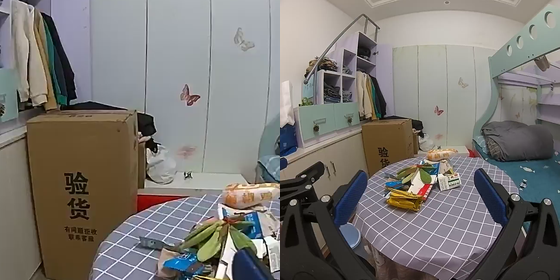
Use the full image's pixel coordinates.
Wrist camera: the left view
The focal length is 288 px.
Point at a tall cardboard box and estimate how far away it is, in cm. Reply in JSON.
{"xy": [82, 191], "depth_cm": 123.6}
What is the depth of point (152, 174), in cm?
167.5
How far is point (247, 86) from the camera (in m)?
1.623
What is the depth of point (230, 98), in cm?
166.9
